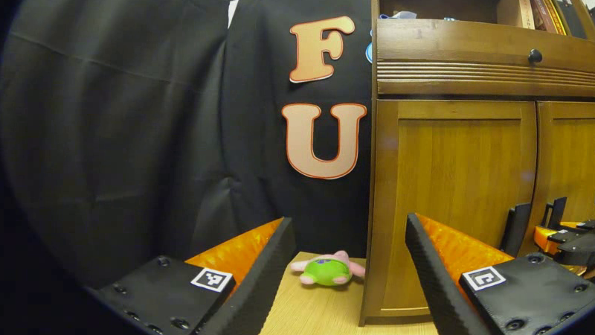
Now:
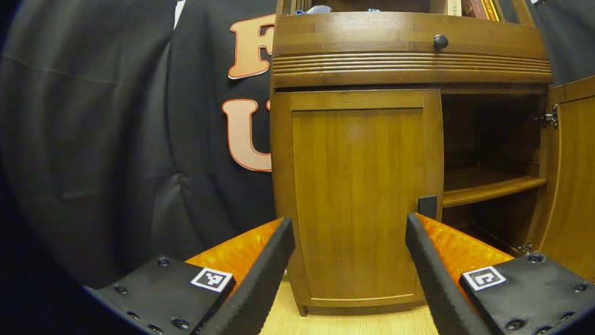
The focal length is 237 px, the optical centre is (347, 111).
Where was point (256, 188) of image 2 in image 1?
[312, 195]
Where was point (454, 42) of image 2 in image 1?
[544, 56]
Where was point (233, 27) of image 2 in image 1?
[293, 30]
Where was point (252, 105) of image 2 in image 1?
[315, 110]
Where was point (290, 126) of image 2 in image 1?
[396, 134]
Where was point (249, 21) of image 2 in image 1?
[310, 24]
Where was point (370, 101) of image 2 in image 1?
[476, 112]
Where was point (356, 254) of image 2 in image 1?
hidden
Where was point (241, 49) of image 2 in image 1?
[302, 52]
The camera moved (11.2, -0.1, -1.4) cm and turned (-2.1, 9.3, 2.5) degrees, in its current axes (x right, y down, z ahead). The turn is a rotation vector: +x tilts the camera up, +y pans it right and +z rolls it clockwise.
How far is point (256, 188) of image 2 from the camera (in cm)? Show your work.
Same point in image 1: (312, 195)
Lens distortion: too large to triangulate
Depth ≈ 92.6 cm
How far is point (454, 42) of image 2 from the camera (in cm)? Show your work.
Same point in image 1: (544, 56)
Lens distortion: too large to triangulate
Depth ≈ 40.0 cm
